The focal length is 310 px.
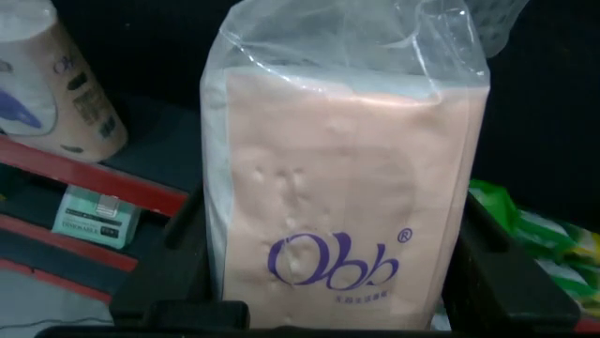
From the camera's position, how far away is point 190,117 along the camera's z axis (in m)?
0.478

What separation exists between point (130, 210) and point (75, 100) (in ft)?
1.590

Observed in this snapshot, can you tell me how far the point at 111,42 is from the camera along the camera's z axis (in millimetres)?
453

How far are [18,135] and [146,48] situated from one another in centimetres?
19.4

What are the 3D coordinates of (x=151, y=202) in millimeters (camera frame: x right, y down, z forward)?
(-193, 44, 409)

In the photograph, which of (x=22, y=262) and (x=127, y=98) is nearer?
(x=127, y=98)

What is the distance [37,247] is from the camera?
3.481 ft

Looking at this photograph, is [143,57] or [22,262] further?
[22,262]

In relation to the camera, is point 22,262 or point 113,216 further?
point 22,262

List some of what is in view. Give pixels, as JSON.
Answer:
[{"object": "toilet-roll pack", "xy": [342, 161]}]

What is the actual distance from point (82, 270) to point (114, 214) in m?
0.475

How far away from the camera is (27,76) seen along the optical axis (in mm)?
283

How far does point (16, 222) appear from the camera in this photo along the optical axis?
76.6 cm

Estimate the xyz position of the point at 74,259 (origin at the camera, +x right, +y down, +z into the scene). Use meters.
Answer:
(-0.758, 0.307, 1.056)

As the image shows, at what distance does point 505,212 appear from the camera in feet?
0.987

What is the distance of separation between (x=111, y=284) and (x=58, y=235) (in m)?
0.364

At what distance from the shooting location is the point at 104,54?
46.7cm

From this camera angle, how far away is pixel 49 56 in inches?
11.15
